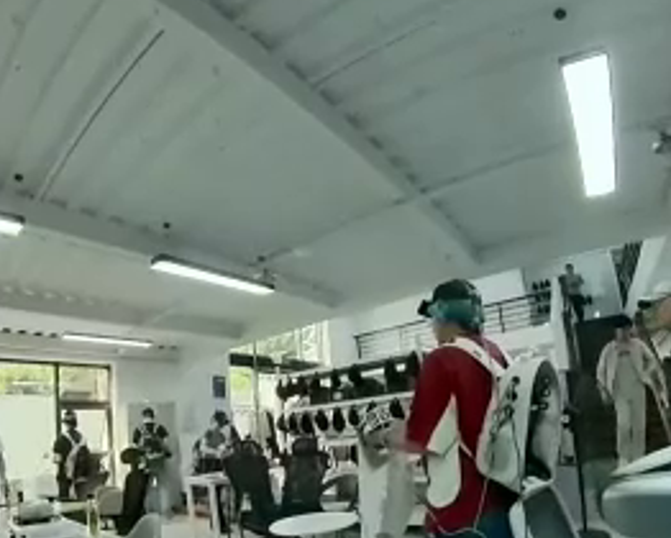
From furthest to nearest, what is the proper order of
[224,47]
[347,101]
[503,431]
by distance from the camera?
[347,101], [224,47], [503,431]

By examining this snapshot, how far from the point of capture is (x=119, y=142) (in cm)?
224.3

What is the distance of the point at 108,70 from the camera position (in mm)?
1781

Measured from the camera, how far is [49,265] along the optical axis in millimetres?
3388

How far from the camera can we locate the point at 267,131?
2334 mm

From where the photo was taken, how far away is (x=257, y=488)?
10.067ft

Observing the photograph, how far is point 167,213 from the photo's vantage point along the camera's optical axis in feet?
9.856

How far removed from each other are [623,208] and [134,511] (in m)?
4.839

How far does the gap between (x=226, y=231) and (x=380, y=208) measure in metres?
1.310

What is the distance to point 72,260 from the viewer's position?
3.376 meters

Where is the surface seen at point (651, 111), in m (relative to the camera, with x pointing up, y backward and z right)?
(1.117, -1.972, 1.907)

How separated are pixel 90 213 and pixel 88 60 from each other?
1.432 metres

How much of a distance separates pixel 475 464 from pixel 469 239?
3.015 m

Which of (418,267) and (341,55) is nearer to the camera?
(341,55)

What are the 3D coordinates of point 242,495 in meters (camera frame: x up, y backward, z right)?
(-2.034, -3.131, -0.927)

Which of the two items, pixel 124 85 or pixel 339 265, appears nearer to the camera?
pixel 124 85

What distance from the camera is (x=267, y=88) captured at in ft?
5.880

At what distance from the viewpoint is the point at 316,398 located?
13.724 feet

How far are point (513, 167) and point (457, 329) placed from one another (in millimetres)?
1778

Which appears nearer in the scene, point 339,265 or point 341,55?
point 341,55

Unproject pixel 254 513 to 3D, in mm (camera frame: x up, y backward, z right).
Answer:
(-2115, -2955, -784)

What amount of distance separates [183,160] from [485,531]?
2.582 m

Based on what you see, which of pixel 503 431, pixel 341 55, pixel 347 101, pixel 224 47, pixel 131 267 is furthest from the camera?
pixel 131 267
